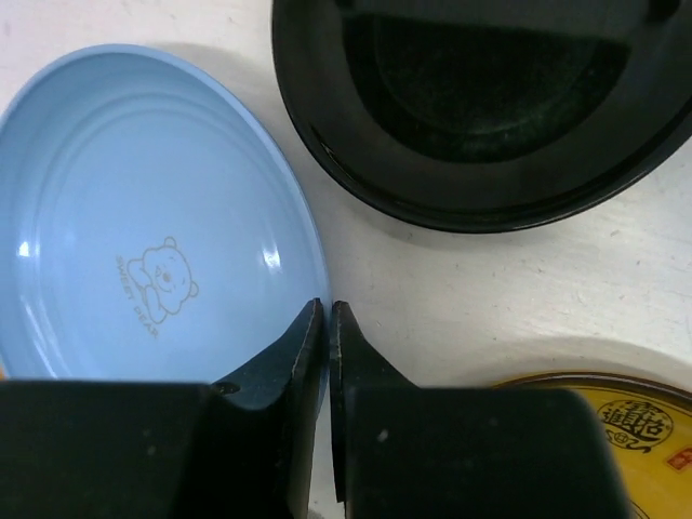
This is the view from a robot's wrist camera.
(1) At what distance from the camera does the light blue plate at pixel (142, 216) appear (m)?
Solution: 0.199 m
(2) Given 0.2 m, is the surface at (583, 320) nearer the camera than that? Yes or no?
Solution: yes
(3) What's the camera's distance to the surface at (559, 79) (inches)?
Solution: 5.6 in
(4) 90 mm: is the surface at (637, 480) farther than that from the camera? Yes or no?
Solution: yes
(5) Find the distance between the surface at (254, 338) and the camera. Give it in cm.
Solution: 18.9 cm
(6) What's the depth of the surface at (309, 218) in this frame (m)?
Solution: 0.167 m
